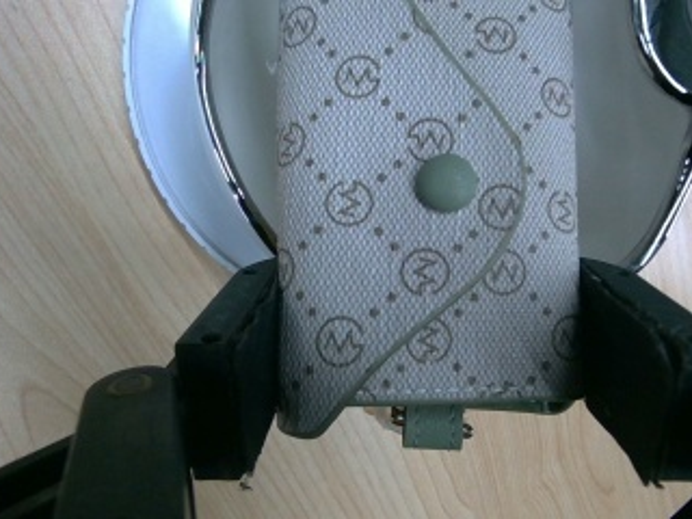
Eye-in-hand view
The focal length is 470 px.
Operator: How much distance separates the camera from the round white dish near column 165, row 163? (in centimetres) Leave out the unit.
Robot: 16
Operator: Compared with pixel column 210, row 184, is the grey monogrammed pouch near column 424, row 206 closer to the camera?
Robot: yes
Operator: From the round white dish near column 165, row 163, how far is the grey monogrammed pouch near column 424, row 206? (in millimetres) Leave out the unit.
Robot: 107
